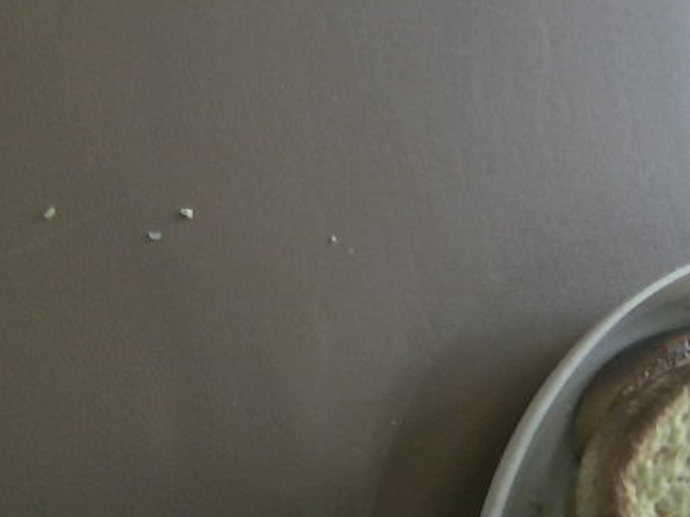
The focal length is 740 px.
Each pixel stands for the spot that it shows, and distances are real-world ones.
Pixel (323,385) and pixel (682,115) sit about 13.8 centimetres from each other.
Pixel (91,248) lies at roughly 16.4 centimetres from the camera.
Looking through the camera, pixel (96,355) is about 16.2 centimetres away.
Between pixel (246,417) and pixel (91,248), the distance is 5.0 centimetres.
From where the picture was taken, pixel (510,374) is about 19.3 centimetres away.
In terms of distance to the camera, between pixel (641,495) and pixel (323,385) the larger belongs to pixel (323,385).
